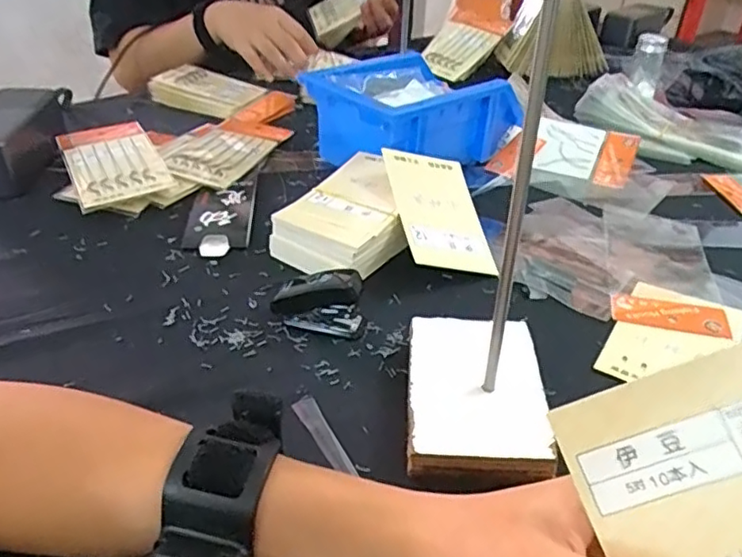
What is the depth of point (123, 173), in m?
0.523
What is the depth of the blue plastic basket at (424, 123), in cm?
57.3
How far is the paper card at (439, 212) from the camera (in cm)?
44.9
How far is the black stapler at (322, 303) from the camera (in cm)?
37.2
